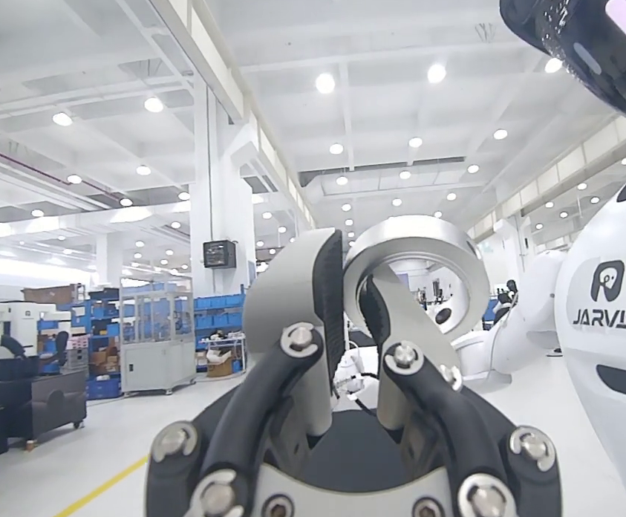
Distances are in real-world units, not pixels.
The spot at x=609, y=273 and the spot at x=360, y=7 are 621 cm apart.
The camera is separated from the spot at x=124, y=59 by 561 cm.
From the camera's viewpoint, the closer of the spot at x=168, y=437 and the spot at x=112, y=261 is the spot at x=168, y=437.
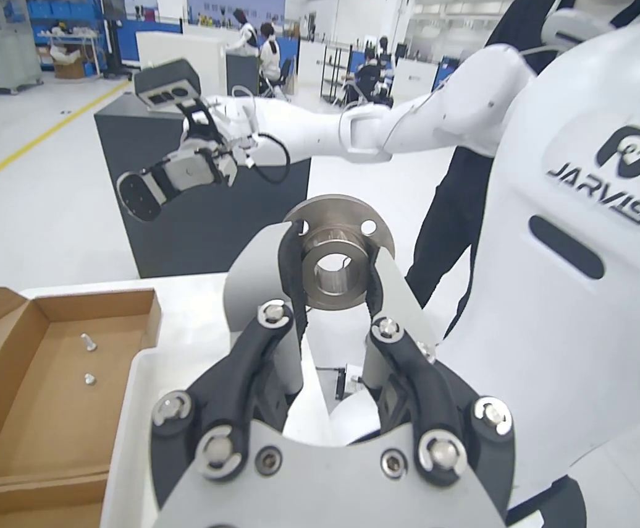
The spot at x=70, y=156 and the spot at x=422, y=135 are 343 cm apart.
The camera is separated from the spot at x=422, y=135 by 48 cm.
From the camera's viewpoint, the closer of the spot at x=390, y=268 and the spot at x=13, y=118 is the spot at x=390, y=268.
